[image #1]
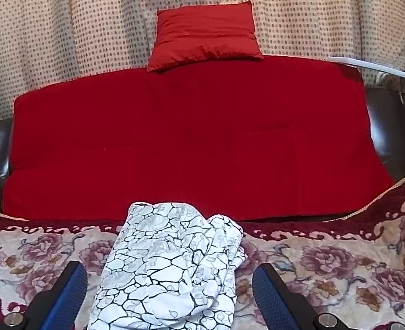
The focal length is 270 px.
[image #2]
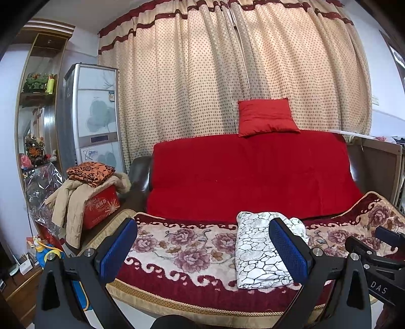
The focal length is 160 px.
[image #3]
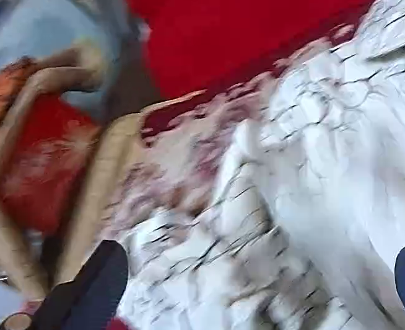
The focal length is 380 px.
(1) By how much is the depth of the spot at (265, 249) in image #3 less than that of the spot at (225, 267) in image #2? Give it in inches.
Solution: 11.2 inches
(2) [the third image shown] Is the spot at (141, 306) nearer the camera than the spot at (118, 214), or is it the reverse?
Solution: the spot at (141, 306)
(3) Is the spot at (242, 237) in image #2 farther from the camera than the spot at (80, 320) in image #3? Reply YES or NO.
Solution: YES
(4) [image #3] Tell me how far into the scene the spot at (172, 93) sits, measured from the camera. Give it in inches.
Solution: 31.0 inches
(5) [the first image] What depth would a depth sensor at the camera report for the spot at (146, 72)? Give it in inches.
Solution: 36.4 inches
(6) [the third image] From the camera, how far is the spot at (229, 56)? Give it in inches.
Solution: 24.3 inches
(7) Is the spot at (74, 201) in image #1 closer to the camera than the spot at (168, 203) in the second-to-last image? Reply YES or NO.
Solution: YES
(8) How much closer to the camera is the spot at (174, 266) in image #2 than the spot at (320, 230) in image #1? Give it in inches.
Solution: 6.6 inches
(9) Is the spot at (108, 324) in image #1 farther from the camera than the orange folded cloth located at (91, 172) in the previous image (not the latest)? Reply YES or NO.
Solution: NO
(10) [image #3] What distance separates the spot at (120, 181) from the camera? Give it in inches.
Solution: 30.4 inches
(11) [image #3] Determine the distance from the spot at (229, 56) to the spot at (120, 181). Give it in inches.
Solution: 13.3 inches
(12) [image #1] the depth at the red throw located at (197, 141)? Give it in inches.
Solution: 33.5 inches
